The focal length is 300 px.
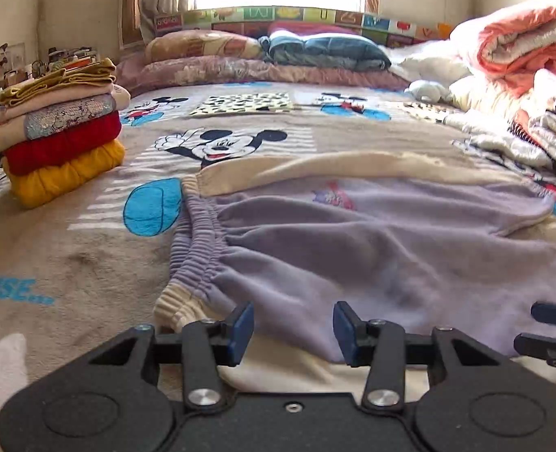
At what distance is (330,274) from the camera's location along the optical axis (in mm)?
212

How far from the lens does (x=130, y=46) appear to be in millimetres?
1466

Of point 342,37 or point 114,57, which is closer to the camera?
point 342,37

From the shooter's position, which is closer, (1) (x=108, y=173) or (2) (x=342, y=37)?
(1) (x=108, y=173)

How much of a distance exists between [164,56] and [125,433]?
4.986 feet

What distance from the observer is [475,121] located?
67.5 cm

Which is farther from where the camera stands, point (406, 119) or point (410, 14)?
point (410, 14)

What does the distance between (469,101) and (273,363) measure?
1.180 metres

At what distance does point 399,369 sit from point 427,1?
2148 mm

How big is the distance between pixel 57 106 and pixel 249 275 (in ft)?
1.189

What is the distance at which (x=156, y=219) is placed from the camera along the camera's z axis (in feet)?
0.971

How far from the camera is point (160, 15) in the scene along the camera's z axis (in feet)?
4.342

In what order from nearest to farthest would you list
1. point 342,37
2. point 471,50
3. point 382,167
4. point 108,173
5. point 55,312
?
point 55,312, point 382,167, point 108,173, point 471,50, point 342,37

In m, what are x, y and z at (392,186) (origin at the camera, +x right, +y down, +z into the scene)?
(0.139, -0.050, 0.350)

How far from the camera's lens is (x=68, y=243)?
26.1cm

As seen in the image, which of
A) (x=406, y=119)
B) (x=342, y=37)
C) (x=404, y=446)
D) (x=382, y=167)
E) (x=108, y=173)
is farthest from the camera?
(x=342, y=37)

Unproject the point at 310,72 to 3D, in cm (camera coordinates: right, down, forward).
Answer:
(13.2, -66.5, 118.5)

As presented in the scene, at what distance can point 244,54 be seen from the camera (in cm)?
122.8

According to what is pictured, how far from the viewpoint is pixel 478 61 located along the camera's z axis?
75.7 centimetres

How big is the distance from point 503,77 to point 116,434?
4.044 feet

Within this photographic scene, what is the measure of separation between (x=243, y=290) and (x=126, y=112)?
34.38 inches

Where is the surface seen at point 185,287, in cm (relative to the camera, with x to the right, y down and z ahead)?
(-6.1, 4.0, 19.0)

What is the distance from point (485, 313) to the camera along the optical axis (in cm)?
18.7
